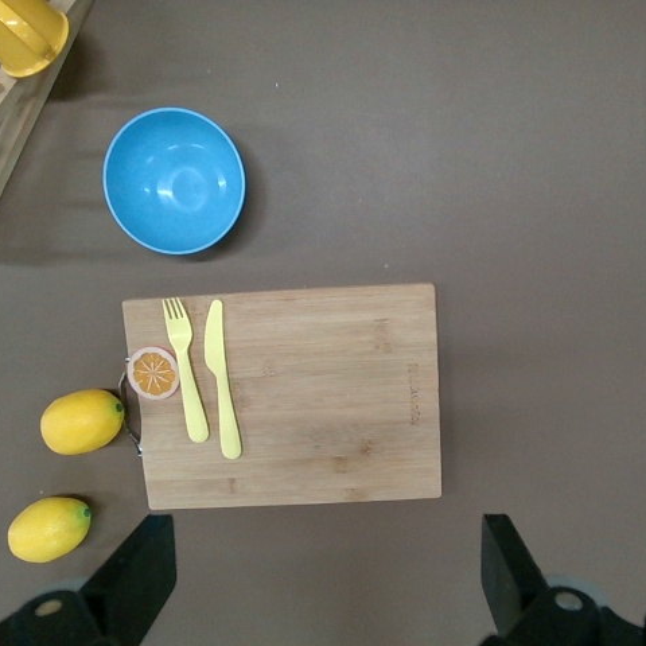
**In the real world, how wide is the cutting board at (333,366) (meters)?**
0.324 m.

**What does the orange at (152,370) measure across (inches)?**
2.1 in.

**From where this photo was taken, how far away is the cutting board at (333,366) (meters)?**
0.557 m.

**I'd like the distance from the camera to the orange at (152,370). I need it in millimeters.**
557 mm.

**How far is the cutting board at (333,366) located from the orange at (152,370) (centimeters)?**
19.3 cm.

